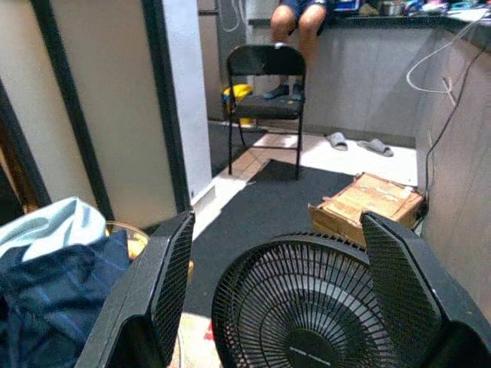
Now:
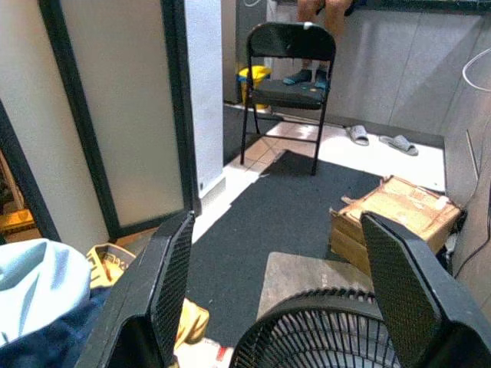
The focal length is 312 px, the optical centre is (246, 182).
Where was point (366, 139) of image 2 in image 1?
[345, 145]
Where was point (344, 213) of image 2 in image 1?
[321, 207]
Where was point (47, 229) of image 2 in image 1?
hidden
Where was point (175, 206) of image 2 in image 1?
[169, 213]
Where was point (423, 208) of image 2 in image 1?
[391, 197]
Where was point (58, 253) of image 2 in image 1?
[84, 207]
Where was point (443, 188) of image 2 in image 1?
[416, 183]
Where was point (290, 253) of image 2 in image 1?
hidden
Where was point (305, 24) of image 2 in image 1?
[276, 45]
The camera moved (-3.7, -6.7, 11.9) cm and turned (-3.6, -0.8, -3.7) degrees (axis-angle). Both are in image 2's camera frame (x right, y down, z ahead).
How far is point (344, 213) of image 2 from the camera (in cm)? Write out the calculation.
Match in image 1: (321, 207)
Lens distortion: small
Corrected for the turn = (321, 207) rotated by (3.6, 0.8, 3.7) degrees = (324, 192)
Shift in y = 192 - 213 = -21 px
Pixels from centre = 192 - 182 = 10 px
Depth = (focal length · move down - pixels from centre · move ahead) / shift = (312 · (-6.7) - 10 · 11.9) / (-21) = (-2090.4 - 119) / (-21) = -2209.4 / (-21) = 105.2 cm
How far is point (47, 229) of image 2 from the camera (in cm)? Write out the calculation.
Match in image 1: hidden, so can't triangulate
Estimated depth ≈ 75.2 cm
